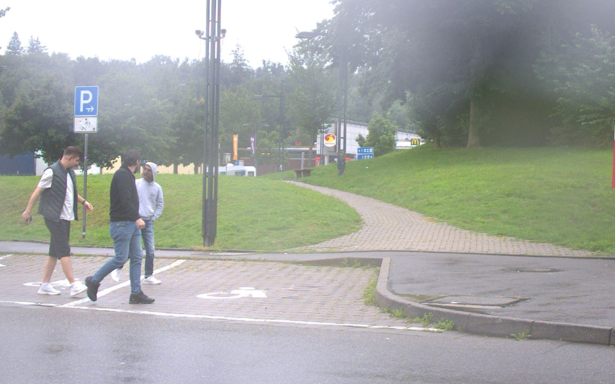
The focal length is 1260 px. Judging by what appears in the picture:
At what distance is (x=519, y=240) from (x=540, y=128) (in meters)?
28.1

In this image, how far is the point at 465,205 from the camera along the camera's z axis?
28.9 m

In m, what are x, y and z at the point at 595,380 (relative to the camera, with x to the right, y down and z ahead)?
(2.11, 1.38, 9.20)

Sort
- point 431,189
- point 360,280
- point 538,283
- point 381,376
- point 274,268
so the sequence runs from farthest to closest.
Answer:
point 431,189
point 274,268
point 360,280
point 538,283
point 381,376

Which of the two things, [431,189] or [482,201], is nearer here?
[482,201]

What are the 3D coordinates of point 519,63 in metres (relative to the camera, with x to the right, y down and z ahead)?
(7.78, -4.70, 46.04)

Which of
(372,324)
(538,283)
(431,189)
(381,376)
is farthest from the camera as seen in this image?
(431,189)

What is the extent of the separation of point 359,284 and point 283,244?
244 inches

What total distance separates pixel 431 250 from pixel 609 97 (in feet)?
71.7

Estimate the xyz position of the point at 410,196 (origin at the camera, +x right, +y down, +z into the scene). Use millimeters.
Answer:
(2830, 126, 34345)

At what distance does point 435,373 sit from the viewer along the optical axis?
942 centimetres

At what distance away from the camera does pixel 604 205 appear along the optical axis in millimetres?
28506

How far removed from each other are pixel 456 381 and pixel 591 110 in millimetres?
33929

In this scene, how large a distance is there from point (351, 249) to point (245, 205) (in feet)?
19.7

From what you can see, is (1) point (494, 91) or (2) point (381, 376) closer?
(2) point (381, 376)

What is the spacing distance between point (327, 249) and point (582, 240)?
4.40 meters

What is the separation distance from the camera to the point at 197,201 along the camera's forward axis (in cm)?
2808

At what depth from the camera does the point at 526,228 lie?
23695 millimetres

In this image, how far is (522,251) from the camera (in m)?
19.9

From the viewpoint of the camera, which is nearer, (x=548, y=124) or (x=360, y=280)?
(x=360, y=280)

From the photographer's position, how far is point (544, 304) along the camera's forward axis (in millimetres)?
12955

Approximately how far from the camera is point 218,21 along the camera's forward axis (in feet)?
75.8

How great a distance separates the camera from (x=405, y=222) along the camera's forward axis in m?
26.1
